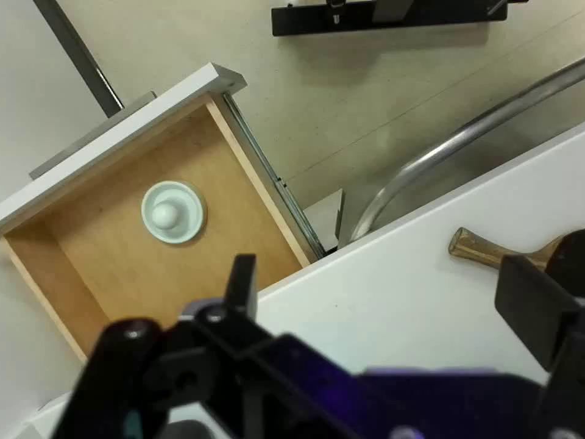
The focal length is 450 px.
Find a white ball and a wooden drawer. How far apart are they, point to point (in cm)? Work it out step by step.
White ball: pixel (165, 211), depth: about 69.0 cm
Wooden drawer: pixel (103, 273), depth: about 75.0 cm
Gap in the image plane: about 15.9 cm
Depth gap = 75.0 - 69.0 = 6.0 cm
Straight-line distance = sqrt(gap in the image plane^2 + depth gap^2) = sqrt(15.9^2 + 6.0^2) = 17.0 cm
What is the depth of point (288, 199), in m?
0.673
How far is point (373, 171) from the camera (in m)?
1.437
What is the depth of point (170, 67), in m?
1.469
